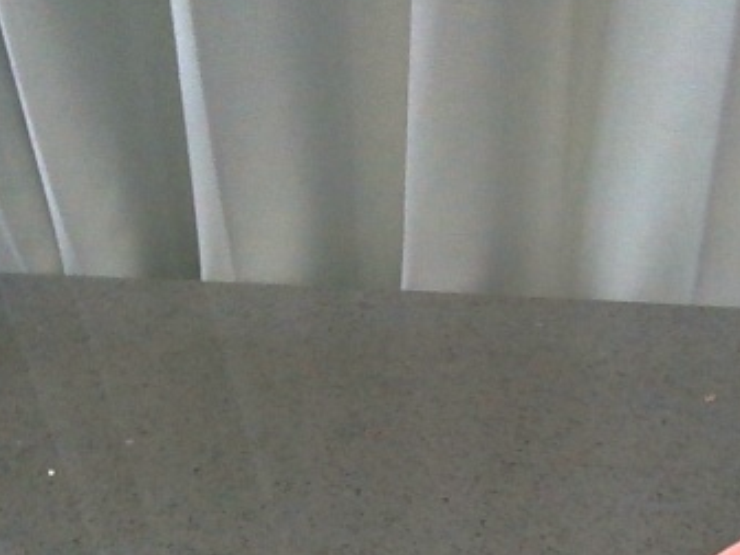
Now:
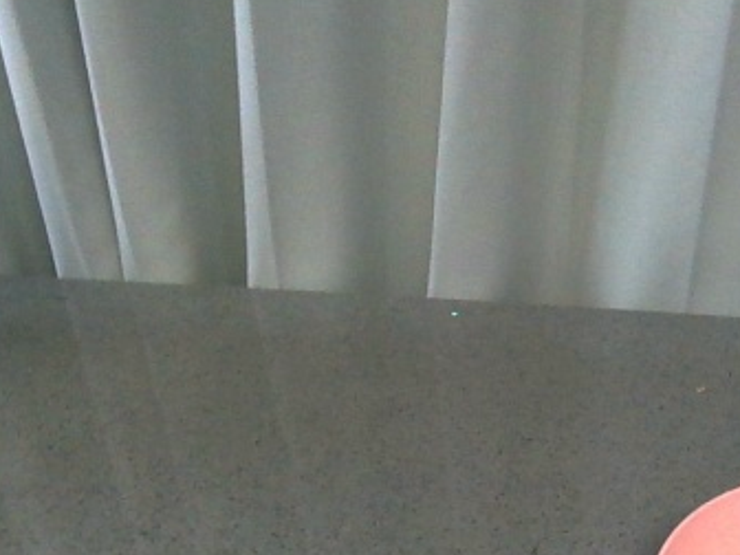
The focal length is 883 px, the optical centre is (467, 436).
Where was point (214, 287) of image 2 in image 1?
[163, 281]
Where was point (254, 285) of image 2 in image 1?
[208, 277]
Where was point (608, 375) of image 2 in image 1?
[604, 381]
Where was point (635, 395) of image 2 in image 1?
[634, 406]
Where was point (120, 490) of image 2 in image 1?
[34, 533]
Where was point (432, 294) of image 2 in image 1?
[407, 285]
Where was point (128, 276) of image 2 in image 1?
[68, 269]
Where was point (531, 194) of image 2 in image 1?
[515, 174]
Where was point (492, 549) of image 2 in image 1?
out of view
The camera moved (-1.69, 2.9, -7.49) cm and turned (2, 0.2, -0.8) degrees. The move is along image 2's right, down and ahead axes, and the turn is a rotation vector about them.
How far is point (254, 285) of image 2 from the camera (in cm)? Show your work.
Same point in image 1: (208, 277)
Lens distortion: small
Corrected for the turn = (208, 277) rotated by (-2, -0.2, 0.8) degrees = (208, 305)
Shift in x = 208 - 254 = -46 px
Pixels from centre = 208 - 467 = -259 px
Depth = (focal length * move right - pixels from centre * move ahead) / shift = (883 * (-1.69) - (-259) * (-7.49)) / (-46) = (-1492.27 - 1939.91) / (-46) = -3432.18 / (-46) = 74.6 cm
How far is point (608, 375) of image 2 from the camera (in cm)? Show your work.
Same point in image 1: (604, 381)
Lens distortion: small
Corrected for the turn = (604, 381) rotated by (-2, -0.2, 0.8) degrees = (601, 414)
Shift in y = 414 - 375 = 39 px
Pixels from centre = 414 - 436 = -22 px
Depth = (focal length * move down - pixels from centre * move ahead) / shift = (883 * 2.9 - (-22) * (-7.49)) / 39 = (2560.7 - 164.78) / 39 = 2395.92 / 39 = 61.4 cm
